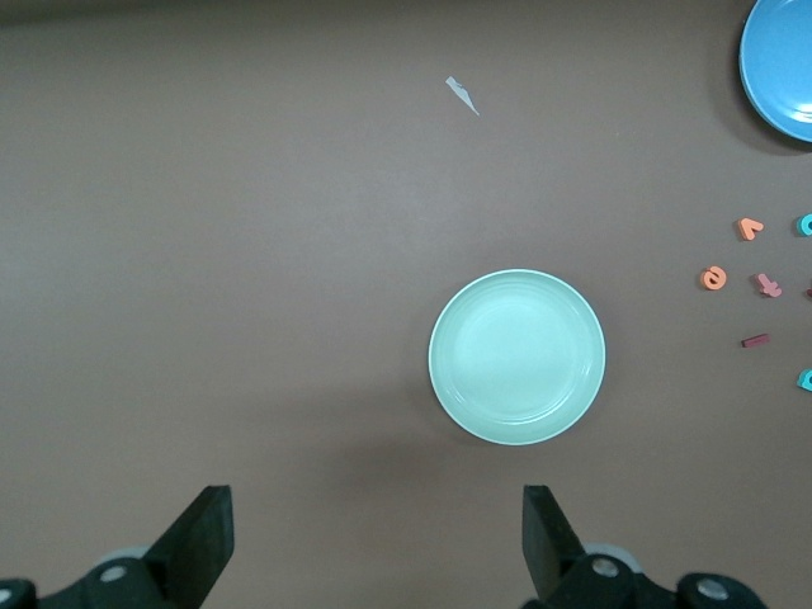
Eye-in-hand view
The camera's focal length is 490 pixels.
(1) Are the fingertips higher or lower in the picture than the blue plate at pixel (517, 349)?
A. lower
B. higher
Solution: A.
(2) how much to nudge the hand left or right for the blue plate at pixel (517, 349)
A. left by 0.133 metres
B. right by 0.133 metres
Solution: B.
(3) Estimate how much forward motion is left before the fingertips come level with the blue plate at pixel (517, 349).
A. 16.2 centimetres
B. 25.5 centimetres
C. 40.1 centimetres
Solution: C.
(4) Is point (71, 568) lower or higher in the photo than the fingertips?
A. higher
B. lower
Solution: B.
